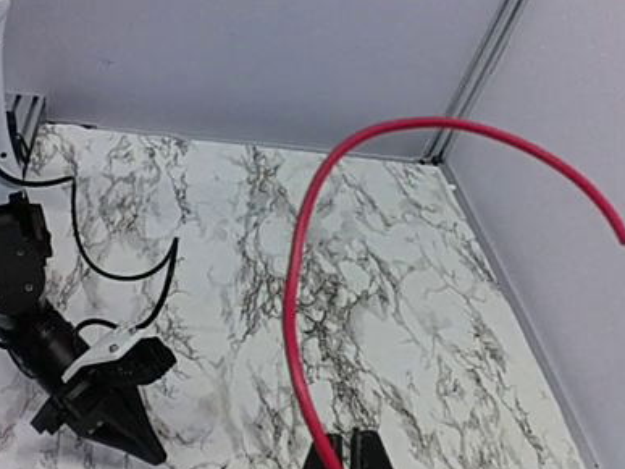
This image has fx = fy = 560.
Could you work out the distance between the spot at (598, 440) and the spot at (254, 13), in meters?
around 0.791m

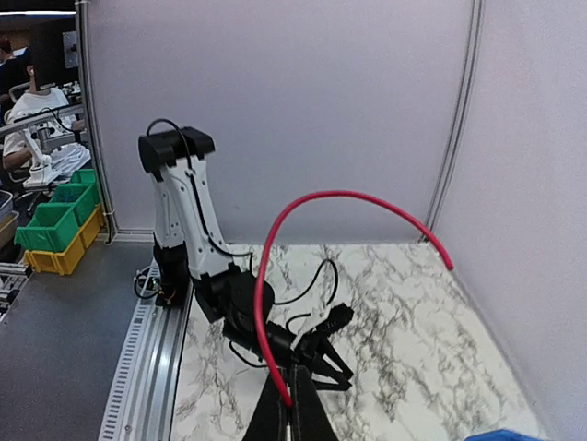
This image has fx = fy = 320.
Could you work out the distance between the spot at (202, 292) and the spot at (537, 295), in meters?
around 0.670m

